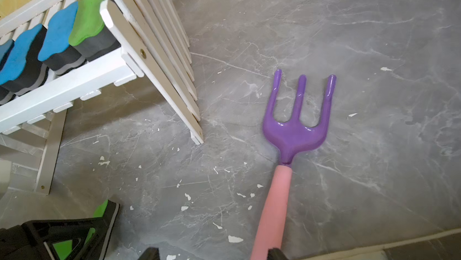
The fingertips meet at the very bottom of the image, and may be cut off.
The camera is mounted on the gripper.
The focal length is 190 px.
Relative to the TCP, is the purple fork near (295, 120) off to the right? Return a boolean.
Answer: True
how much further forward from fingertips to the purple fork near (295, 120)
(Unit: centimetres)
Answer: 15.6
